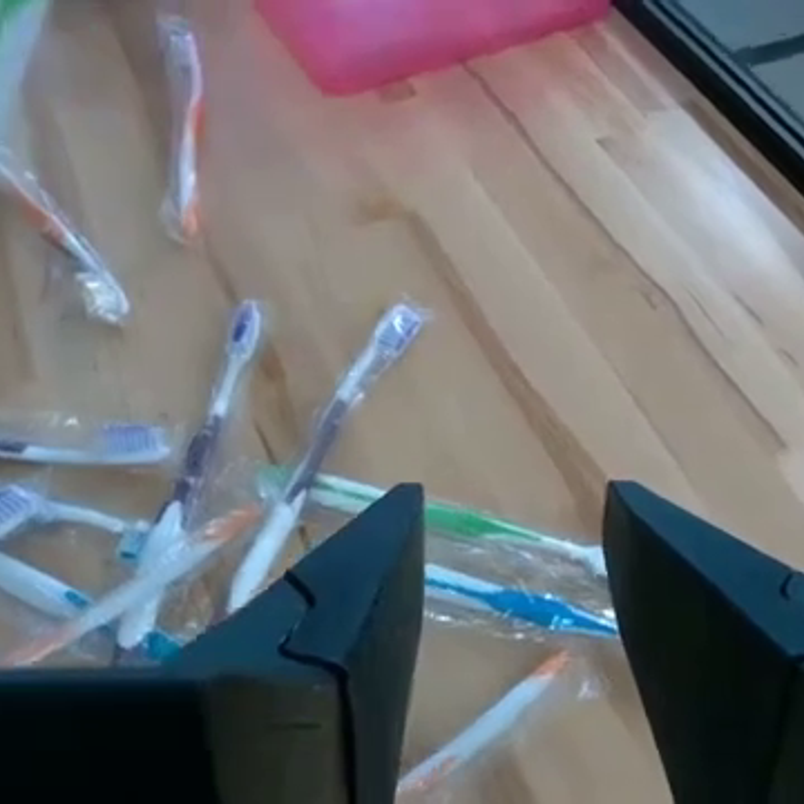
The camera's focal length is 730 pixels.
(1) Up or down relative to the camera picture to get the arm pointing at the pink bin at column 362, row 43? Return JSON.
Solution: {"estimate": "up"}
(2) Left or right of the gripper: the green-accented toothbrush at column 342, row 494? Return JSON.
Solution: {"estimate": "left"}
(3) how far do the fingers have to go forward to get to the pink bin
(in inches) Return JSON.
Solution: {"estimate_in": 16.1}
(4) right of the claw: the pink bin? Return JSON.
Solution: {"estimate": false}
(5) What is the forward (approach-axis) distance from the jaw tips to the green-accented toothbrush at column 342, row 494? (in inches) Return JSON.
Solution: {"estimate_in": 7.6}
